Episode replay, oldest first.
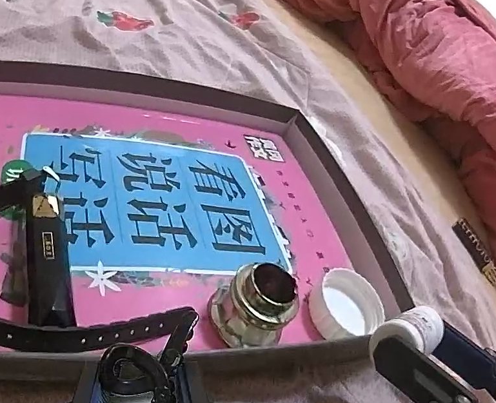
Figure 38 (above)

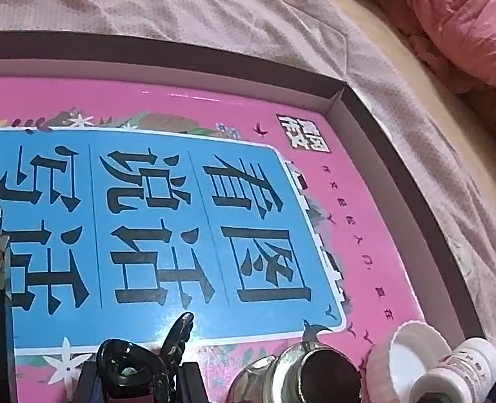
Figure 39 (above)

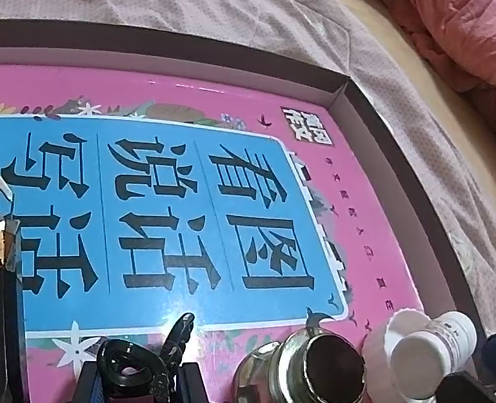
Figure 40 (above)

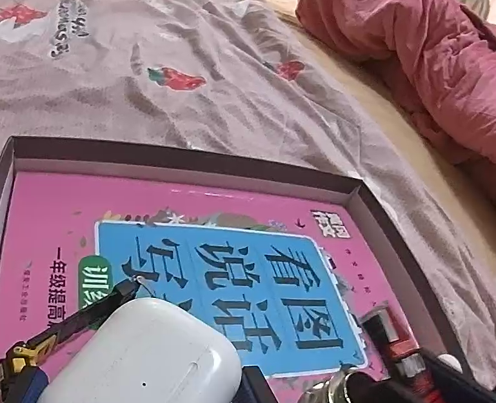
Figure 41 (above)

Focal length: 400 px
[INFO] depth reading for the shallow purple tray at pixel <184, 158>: 29.6 centimeters
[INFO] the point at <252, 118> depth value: 45.8 centimeters
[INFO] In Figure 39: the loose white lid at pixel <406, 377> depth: 16.4 centimeters
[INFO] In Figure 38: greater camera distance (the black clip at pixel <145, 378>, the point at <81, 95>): The point at <81, 95>
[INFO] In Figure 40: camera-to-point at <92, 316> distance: 12.6 centimeters
